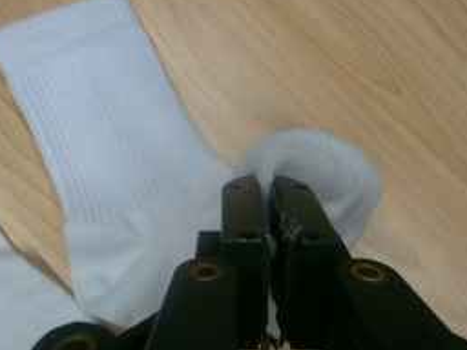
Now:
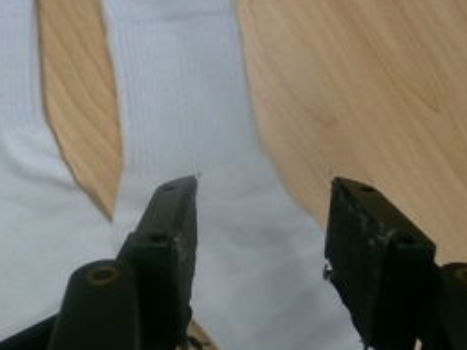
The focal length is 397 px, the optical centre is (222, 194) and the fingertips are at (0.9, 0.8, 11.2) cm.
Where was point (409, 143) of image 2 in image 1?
[377, 132]
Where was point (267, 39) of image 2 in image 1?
[200, 52]
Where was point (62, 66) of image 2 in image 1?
out of view
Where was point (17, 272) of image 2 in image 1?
out of view
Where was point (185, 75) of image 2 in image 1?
[105, 101]
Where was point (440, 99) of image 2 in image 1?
[400, 80]
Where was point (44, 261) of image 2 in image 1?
out of view
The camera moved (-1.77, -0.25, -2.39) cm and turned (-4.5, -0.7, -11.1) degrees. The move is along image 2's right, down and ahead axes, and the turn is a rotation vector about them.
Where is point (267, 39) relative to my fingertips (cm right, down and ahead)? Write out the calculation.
Match in image 1: (200, 52)
Lens distortion: small
Corrected for the turn = (200, 52) rotated by (4.5, 0.7, 11.1) degrees = (236, 15)
Shift in x = 236 − 267 = -31 px
Pixels from centre = 236 − 222 = 14 px
Depth = (focal length × move right − pixels from centre × move ahead) / shift = (397 × (-1.77) − 14 × (-2.39)) / (-31) = (-702.69 − (-33.46)) / (-31) = -669.23 / (-31) = 21.6 cm
Right of the camera = (x − centre x) × depth / focal length = (267 − 222) × 21.6 / 397 = 2.4 cm
Down from the camera = (y − centre y) × depth / focal length = (39 − 194) × 21.6 / 397 = -8.4 cm
From the fingertips = (right, down, depth) − fingertips = (2.4, -8.4, 21.6) − (0.9, 0.8, 11.2) = (1.5, -9.2, 10.4) cm
If I closed now, would that point be between the fingertips? no
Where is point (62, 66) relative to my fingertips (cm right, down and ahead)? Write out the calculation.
Match in image 1: out of view, so can't triangulate
Estimated depth ≈ 20.3 cm
Right of the camera = (x − centre x) × depth / focal length = (62 − 222) × 20.3 / 397 = -8.2 cm
Down from the camera = (y − centre y) × depth / focal length = (66 − 194) × 20.3 / 397 = -6.5 cm
From the fingertips = (right, down, depth) − fingertips = (-8.2, -6.5, 20.3) − (0.9, 0.8, 11.2) = (-9.1, -7.3, 9.1) cm
If I closed now, would that point be between the fingertips? no
